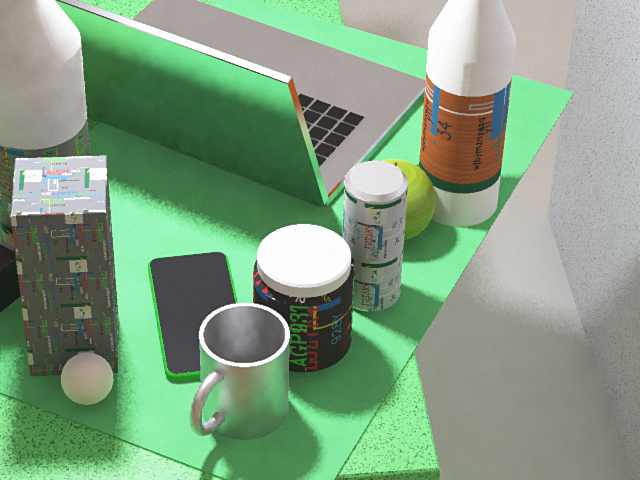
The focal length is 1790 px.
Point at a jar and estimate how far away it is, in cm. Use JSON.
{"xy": [308, 292], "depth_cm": 144.3}
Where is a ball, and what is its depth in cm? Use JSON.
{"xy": [87, 378], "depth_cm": 144.6}
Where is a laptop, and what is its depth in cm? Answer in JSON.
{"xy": [239, 94], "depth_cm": 155.3}
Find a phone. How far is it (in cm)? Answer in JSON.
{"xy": [187, 305], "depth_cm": 155.4}
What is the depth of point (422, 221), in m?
1.603
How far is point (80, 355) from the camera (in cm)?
145.9
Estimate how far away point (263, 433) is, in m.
1.449
